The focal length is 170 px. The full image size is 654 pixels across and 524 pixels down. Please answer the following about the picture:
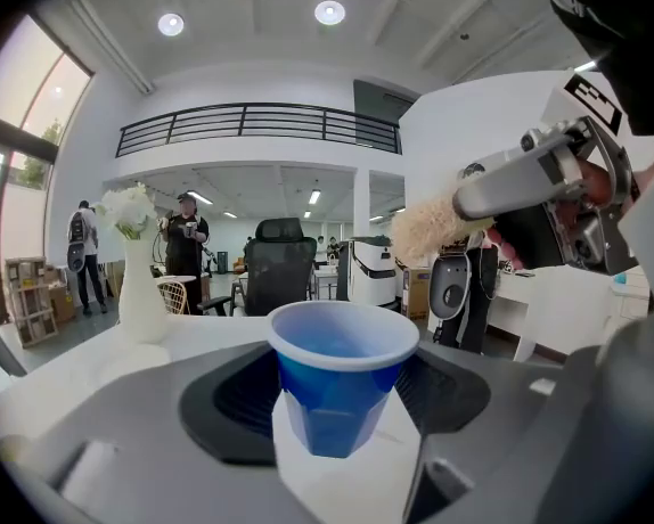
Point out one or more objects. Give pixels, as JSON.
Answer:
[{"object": "blue cup", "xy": [341, 393]}]

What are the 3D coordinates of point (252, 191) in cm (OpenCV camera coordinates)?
(-198.5, -184.1, 416.4)

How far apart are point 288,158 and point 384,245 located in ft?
6.60

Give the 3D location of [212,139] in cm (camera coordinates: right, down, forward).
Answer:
(-191.6, -200.2, 217.2)

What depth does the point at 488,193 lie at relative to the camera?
0.257ft

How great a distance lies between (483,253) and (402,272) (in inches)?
51.88

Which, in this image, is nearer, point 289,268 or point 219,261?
point 289,268

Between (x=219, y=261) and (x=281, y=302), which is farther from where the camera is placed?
(x=219, y=261)

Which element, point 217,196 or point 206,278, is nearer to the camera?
point 206,278

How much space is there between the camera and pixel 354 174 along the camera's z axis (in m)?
2.85

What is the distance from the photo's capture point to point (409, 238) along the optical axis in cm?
11.1

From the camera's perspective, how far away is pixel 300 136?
261.0cm

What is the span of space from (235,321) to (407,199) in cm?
322.5

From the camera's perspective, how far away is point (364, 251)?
1.95 m

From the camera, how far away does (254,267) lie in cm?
113.8

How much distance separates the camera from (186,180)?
3111 mm

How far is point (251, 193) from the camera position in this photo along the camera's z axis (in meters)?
4.20

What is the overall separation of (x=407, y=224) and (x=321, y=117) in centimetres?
364.7
